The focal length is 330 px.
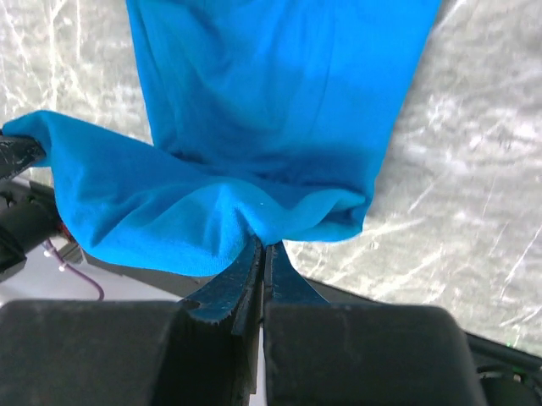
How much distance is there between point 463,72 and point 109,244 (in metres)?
0.24

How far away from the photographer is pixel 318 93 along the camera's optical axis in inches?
9.56

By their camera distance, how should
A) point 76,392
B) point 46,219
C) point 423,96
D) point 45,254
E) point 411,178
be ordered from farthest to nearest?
point 45,254 → point 46,219 → point 411,178 → point 423,96 → point 76,392

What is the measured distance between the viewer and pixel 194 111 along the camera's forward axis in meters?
0.29

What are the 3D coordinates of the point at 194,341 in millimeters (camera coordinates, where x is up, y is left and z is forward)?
(-18, 11, 42)

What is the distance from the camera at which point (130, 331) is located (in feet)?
0.11

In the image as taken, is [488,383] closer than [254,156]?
No

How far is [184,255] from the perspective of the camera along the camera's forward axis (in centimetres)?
14.8

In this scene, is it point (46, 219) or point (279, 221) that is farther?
point (46, 219)

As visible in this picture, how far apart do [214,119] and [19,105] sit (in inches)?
10.44

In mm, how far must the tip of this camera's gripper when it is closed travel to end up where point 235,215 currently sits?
19

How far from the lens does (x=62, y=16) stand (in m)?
0.30

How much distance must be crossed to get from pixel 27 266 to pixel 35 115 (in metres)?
0.54

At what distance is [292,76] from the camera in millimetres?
245

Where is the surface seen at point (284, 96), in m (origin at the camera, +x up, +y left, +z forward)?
(0.080, -0.006, 0.253)

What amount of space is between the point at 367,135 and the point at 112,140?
0.17m

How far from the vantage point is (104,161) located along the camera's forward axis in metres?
0.18

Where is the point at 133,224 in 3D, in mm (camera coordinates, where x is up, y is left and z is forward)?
(-11, 69, 159)

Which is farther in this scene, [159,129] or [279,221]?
[159,129]

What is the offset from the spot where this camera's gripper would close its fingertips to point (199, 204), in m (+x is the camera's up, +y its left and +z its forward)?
(0.017, 0.030, 0.003)

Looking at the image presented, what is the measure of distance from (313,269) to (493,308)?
174 mm

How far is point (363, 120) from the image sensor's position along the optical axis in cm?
24.0

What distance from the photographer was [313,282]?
1.223ft

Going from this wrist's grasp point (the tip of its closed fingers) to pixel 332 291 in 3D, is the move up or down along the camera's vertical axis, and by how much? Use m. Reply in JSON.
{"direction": "down", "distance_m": 0.082}

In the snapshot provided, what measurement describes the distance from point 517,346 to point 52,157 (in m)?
0.42

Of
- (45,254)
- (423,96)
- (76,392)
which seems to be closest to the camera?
(76,392)

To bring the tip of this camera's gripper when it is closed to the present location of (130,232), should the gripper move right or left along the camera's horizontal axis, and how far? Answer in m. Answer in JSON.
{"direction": "left", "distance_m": 0.064}
